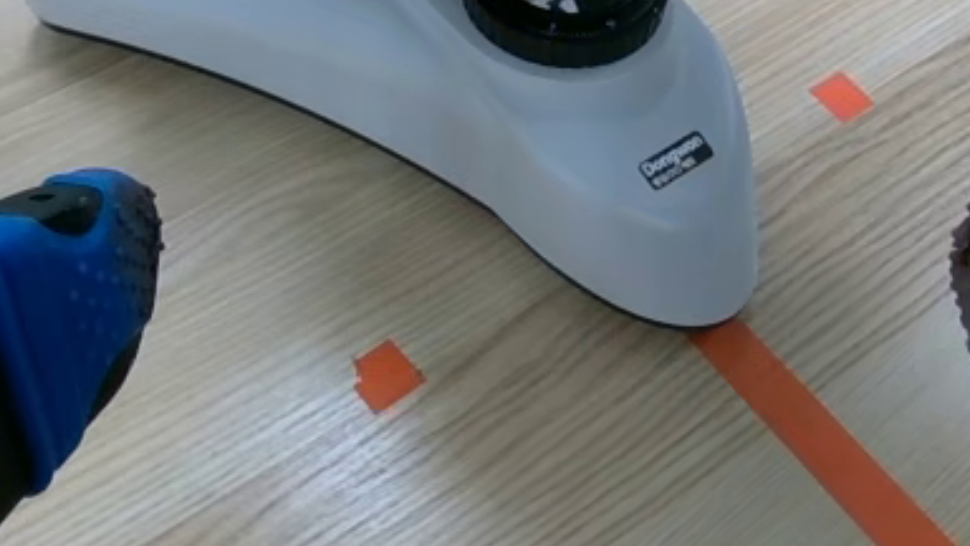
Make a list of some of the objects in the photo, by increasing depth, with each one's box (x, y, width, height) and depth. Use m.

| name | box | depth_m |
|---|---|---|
| orange tape | [354, 339, 70, 73] | 0.317 |
| orange tape | [811, 73, 63, 48] | 0.392 |

